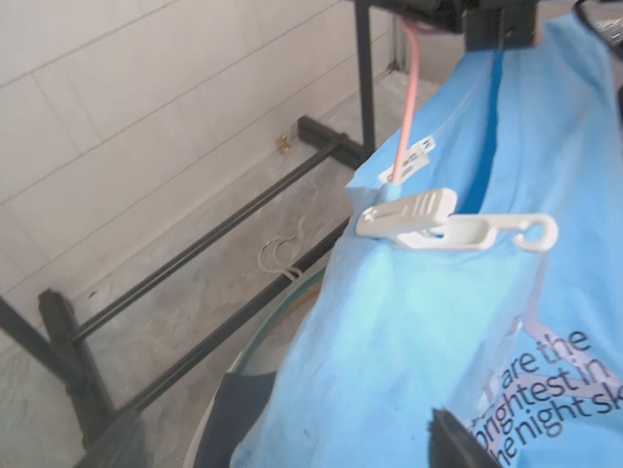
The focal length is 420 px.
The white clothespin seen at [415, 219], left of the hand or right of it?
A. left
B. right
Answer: B
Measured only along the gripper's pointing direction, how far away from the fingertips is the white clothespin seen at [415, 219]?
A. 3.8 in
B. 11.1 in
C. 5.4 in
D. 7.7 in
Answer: A
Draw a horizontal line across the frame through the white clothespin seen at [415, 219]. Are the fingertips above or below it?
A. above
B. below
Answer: B
